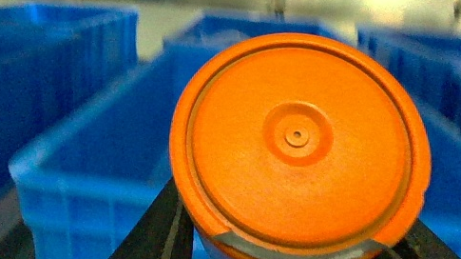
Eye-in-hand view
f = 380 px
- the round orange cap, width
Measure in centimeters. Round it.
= 4
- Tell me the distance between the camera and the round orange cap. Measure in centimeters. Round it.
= 6
